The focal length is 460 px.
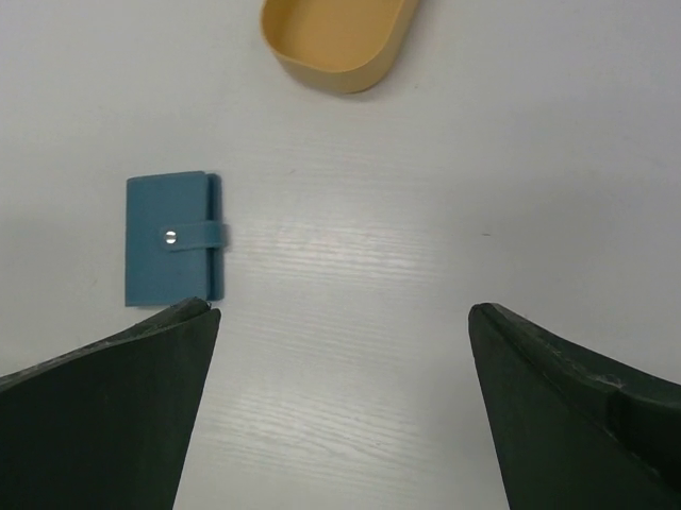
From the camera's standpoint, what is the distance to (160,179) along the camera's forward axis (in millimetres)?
365

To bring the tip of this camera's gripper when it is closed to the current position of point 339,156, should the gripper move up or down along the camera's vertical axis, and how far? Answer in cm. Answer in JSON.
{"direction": "up", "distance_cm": 9.5}

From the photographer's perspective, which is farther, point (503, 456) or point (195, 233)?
point (195, 233)

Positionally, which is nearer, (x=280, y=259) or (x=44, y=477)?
(x=44, y=477)

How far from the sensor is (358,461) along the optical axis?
331 millimetres

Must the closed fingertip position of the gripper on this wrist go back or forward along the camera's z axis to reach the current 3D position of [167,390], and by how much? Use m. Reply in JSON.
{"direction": "back", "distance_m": 0.038}

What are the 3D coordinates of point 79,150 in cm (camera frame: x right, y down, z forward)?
(-23.0, -9.3, 40.6)

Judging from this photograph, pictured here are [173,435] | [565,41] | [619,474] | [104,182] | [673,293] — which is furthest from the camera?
[104,182]

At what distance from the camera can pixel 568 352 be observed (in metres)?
0.096

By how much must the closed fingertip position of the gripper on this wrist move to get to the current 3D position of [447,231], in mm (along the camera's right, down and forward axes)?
(79, -35, 188)

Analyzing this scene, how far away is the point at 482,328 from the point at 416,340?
20.3cm

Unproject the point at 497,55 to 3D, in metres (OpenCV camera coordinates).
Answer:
(0.119, -0.152, 0.344)

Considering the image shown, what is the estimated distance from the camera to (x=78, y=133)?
408 millimetres

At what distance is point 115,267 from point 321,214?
181mm

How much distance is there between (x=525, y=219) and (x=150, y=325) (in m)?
0.282

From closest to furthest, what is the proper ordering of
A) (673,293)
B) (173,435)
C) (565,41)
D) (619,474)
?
(619,474)
(173,435)
(673,293)
(565,41)

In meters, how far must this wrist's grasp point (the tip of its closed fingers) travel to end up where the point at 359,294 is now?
0.196

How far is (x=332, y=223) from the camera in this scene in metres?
0.354

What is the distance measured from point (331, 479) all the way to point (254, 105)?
0.975 ft

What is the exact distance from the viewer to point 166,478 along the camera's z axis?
0.364ft

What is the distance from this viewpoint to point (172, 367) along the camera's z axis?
114 millimetres

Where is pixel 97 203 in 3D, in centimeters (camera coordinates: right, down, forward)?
(-20.9, -4.4, 39.6)

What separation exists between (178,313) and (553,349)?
0.094 meters

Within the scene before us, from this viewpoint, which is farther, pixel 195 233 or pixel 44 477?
pixel 195 233

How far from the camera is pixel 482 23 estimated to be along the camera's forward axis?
0.350 meters

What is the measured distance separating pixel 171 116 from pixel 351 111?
15.6cm

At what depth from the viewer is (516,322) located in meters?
0.116
